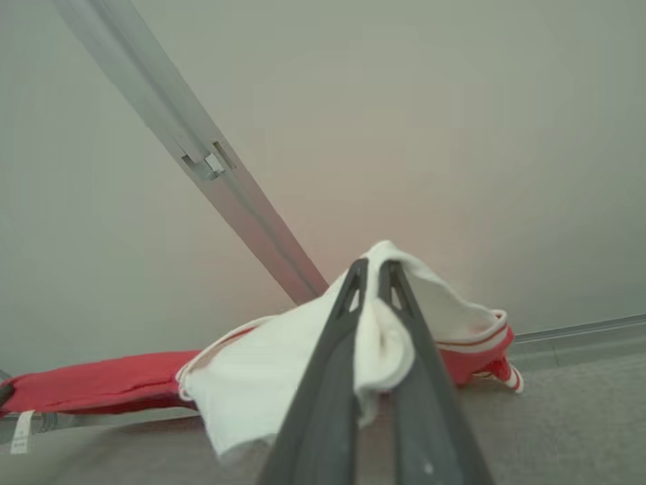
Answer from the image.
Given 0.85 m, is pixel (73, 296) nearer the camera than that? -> Yep.
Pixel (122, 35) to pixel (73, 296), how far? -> Roughly 0.495 m.
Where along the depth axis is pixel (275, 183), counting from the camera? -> Roughly 0.407 m.
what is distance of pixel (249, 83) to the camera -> Its depth is about 0.346 m.
